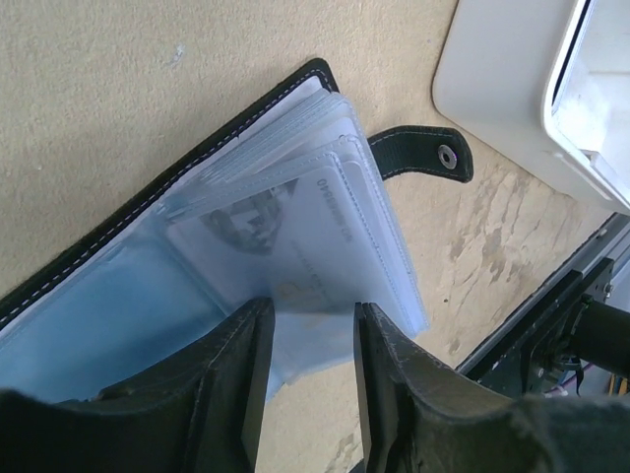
Find the distance between the snap strap at pixel (423, 155) and the camera. Answer in centimeters. A rough figure will do. Say it as you would aloud.
Seventeen centimetres.
Is the surface at (14, 194) more than 30 centimetres from where the picture was taken?
No.
Which is nearest the camera out of the surface at (177, 347) and the surface at (26, 222)?
The surface at (26, 222).
what depth is the surface at (93, 254) at
Answer in centimeters. A rough figure will do. Say it as you would aloud.
Twelve centimetres.
Estimate the camera's range to the surface at (122, 265). Answer in centimeters. A rough figure will do. Say it as you would aloud.
Twelve centimetres.
Judging by depth only, is the surface at (317, 382) nearer to the viewer than the surface at (13, 189)?
No.
Can you estimate how far the snap strap at pixel (423, 155) is from the surface at (93, 254) (centimeters)? A rough figure will do. Say it as you would aloud.
Twelve centimetres.
